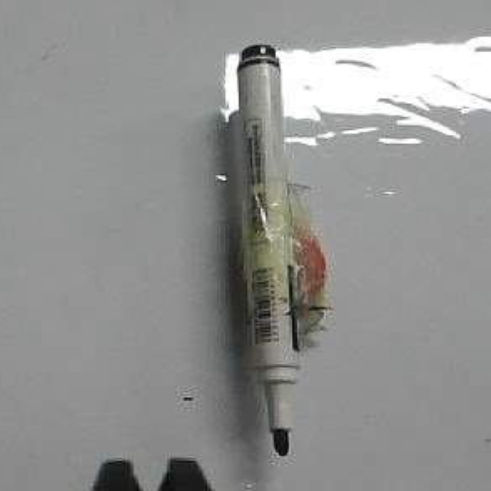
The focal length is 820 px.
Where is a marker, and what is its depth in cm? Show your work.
Pixel: (269, 222)
Opposite edges: (257, 45), (279, 452)
Span in pixels = sqrt((279 - 257)^2 + (452 - 45)^2) = 408 px
True span: about 13.4 cm
Depth = focal length * true span / span in pixels = 820 * 13.4 / 408 = 26.9 cm
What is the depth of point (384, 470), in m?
0.263
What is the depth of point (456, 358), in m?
0.274
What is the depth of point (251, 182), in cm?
26.7
